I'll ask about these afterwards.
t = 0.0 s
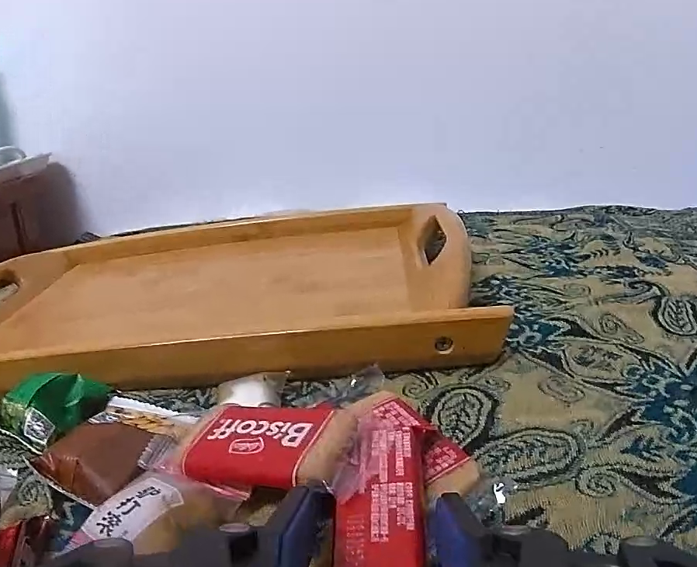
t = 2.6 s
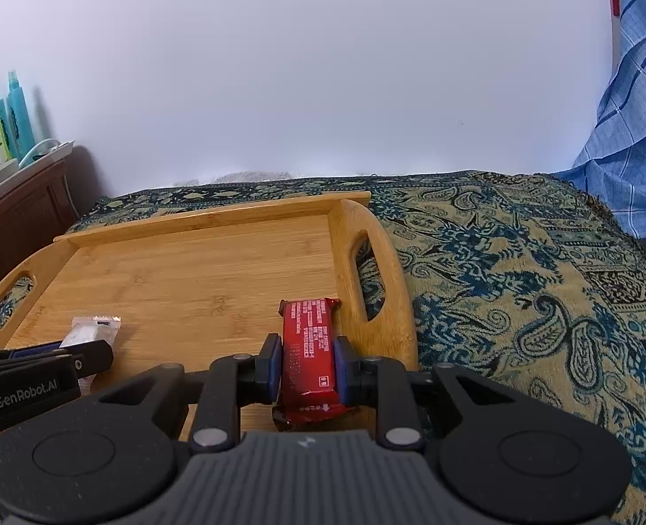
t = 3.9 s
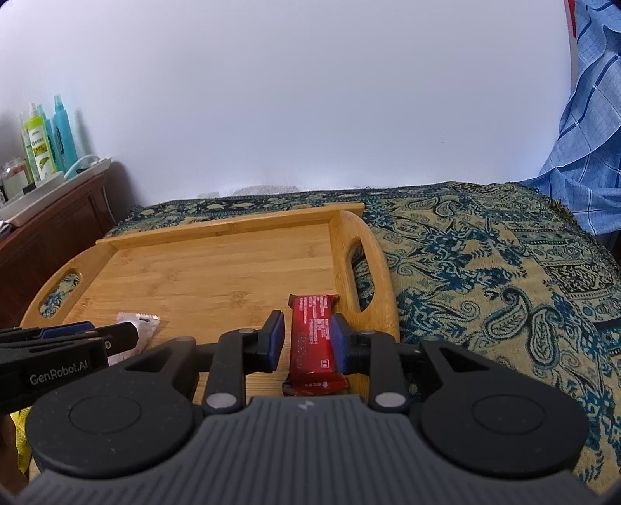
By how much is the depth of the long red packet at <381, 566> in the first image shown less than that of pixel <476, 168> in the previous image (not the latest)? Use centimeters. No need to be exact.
37 cm
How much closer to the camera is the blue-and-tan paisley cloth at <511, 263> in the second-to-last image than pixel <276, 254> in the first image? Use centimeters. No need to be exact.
20 cm
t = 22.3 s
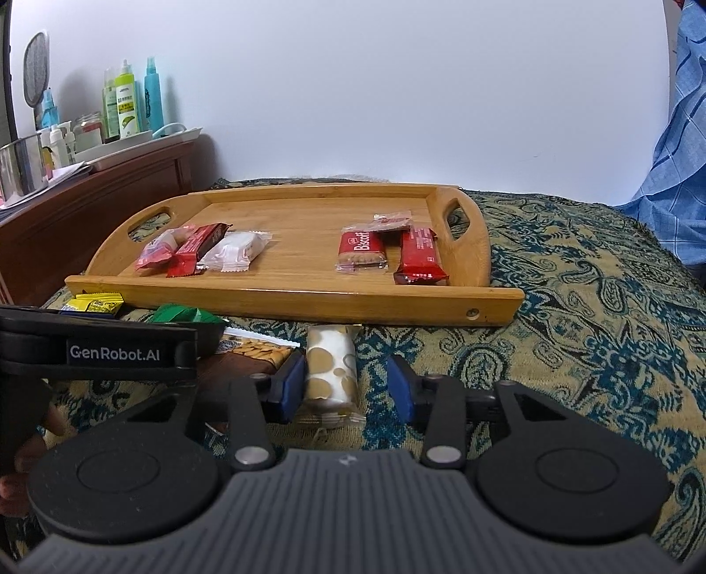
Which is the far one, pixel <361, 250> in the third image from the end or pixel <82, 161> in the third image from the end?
pixel <82, 161> in the third image from the end
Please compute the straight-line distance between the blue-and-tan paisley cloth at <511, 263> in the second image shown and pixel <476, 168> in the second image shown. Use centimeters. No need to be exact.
32 cm
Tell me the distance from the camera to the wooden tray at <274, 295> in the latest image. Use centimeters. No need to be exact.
20 cm
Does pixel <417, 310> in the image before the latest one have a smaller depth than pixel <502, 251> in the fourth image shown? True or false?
true
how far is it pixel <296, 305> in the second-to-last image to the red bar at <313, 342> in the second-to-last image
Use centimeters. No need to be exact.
4 cm
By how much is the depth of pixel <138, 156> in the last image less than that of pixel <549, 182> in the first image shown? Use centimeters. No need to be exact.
21 cm
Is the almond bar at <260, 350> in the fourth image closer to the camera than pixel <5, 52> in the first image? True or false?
true
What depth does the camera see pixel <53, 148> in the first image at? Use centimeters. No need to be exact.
74 cm
